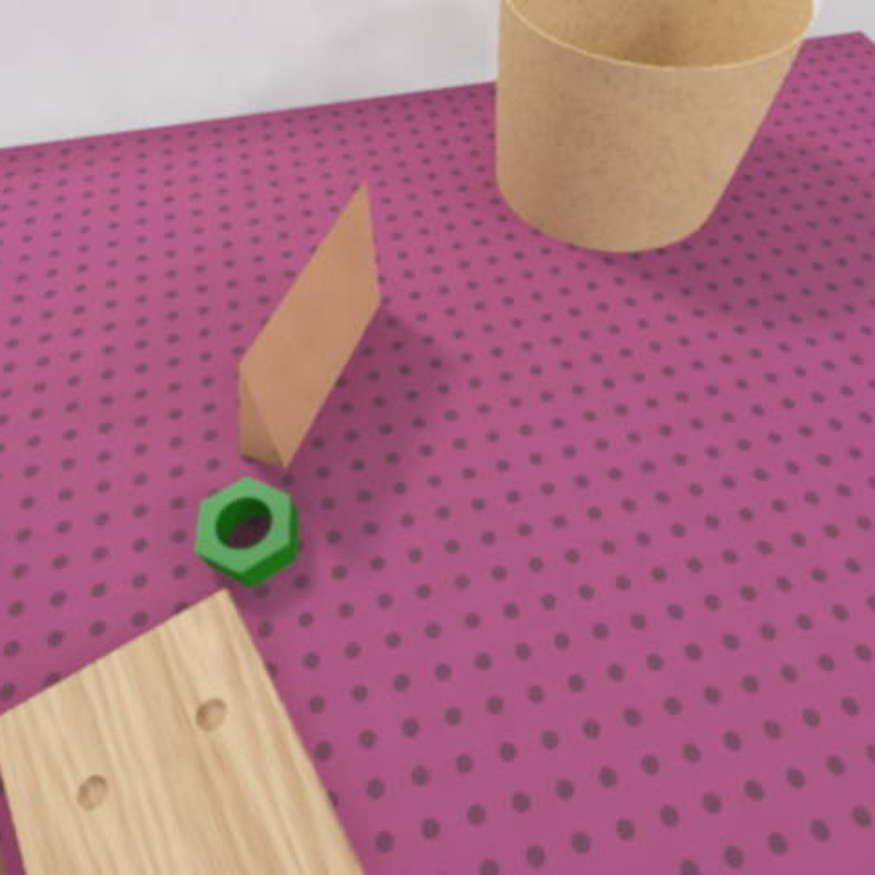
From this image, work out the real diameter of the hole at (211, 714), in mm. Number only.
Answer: 12
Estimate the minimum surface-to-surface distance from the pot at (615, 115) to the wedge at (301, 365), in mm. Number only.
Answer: 107
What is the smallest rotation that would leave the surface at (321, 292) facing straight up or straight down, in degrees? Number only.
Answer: 90
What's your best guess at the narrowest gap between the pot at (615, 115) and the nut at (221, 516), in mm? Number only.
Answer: 228
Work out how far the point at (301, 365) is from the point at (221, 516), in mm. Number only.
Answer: 75
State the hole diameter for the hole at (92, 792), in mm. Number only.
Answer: 11
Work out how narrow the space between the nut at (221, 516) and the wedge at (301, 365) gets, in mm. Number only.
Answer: 17
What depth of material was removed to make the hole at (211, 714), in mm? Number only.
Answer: 4
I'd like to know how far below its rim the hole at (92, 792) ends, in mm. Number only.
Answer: 4
